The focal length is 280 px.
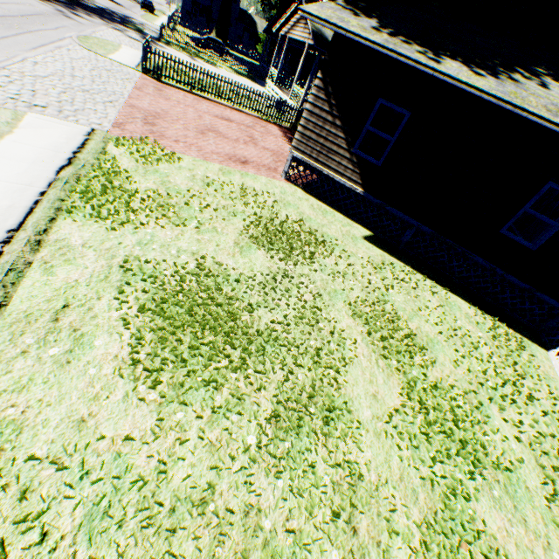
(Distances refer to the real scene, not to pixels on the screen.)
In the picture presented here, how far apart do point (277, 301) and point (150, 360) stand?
250 cm

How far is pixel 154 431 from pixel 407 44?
9.68m

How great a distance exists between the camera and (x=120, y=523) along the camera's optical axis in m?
2.48

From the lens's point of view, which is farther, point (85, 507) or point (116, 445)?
point (116, 445)

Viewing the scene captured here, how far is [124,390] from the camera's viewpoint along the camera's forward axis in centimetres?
328

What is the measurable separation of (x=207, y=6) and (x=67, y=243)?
71032 mm

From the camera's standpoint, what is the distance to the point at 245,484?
3.04 meters

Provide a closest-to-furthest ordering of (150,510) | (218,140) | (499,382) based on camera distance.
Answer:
(150,510) → (499,382) → (218,140)

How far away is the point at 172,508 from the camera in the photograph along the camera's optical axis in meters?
2.61

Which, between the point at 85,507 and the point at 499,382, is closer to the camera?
the point at 85,507

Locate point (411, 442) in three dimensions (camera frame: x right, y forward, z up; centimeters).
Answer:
(197, 416, -242)

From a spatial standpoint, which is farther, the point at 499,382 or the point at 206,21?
the point at 206,21

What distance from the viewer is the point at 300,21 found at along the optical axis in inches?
795

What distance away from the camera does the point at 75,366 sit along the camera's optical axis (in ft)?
10.8

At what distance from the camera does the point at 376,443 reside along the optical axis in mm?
3965

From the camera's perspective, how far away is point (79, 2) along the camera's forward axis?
2645cm

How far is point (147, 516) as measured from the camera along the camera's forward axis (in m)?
2.53

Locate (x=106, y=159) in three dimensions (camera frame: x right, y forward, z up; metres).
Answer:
(-4.28, 6.93, 2.98)

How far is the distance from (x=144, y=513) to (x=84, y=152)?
745 centimetres

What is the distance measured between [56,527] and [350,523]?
2.85 meters

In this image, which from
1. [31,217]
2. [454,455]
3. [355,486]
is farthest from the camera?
[31,217]

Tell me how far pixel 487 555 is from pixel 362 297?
431cm

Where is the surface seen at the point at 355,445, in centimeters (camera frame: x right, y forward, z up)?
(104, 383, -227)
